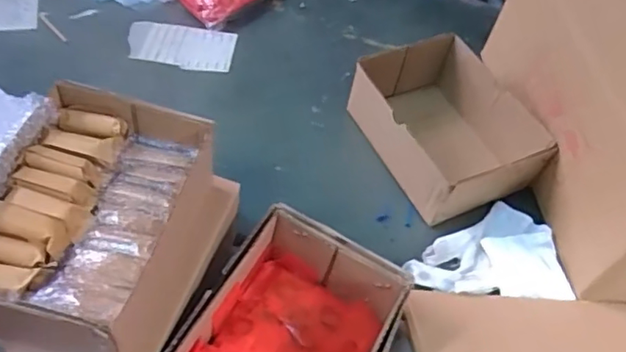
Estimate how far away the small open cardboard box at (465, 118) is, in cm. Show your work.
Edge pixels: (390, 49), (498, 199)
Physical size ≈ 22.7 cm
Size in the image = √((498 − 390)² + (199 − 49)²) = 185 px
Focal length ≈ 570 px
Distance = focal length × physical size / size in the image = 570 × 22.7 / 185 = 69.9 cm
